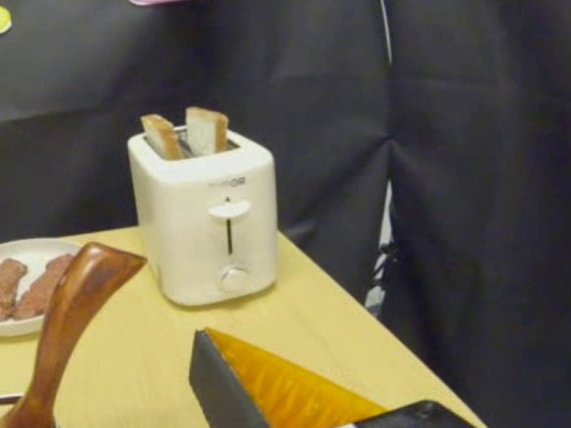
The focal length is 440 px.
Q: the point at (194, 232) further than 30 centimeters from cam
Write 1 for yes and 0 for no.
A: 1
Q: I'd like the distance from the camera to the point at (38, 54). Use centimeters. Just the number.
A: 58.5
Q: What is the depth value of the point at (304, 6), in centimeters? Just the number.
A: 75.9
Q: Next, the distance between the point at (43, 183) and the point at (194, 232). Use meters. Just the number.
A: 0.436
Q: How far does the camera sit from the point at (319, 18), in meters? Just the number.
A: 0.777
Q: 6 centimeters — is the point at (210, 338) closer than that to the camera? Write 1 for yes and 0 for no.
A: 0
